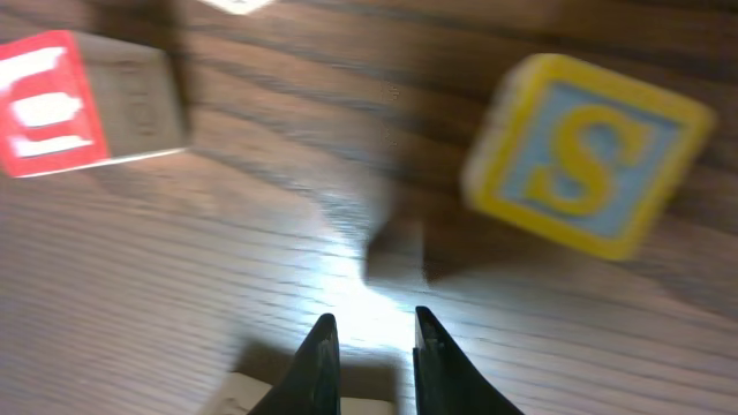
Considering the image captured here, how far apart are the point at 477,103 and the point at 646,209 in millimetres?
45

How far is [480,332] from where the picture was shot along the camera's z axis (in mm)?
110

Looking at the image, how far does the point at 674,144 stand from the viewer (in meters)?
0.062

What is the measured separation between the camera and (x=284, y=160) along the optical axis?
0.363ft

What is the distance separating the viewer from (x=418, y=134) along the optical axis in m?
0.101

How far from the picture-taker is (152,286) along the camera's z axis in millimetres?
132

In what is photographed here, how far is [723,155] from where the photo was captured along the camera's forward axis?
0.087 m

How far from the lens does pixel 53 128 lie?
0.089 m

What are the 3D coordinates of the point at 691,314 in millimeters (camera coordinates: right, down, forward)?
(85, 28, 96)

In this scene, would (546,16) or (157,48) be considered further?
(157,48)

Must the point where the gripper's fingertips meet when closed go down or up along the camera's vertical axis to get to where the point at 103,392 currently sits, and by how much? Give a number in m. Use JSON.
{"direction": "down", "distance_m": 0.041}

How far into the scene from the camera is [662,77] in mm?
86

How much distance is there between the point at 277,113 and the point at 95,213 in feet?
0.259

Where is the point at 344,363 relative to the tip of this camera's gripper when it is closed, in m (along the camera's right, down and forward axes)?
(-0.007, 0.017, 0.028)

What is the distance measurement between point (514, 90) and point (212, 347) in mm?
126

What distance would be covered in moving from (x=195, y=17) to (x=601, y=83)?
0.104 meters

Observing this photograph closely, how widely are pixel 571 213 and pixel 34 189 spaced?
171mm

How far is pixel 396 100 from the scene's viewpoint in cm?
10.0

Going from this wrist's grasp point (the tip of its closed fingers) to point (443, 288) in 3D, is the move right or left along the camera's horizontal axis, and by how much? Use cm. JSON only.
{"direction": "right", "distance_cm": 2.3}

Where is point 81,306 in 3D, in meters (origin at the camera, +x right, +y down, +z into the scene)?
(-0.109, 0.038, 0.142)

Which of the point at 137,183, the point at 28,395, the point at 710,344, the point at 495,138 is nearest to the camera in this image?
the point at 495,138

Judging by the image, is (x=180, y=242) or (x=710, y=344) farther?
(x=180, y=242)

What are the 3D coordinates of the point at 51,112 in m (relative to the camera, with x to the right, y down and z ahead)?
(-0.074, -0.022, 0.088)

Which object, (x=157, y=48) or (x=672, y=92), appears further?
(x=157, y=48)

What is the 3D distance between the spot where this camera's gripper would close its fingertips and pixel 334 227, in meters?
0.034

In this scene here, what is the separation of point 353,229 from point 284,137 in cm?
3.4

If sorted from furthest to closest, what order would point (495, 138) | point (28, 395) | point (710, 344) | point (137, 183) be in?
point (28, 395), point (137, 183), point (710, 344), point (495, 138)
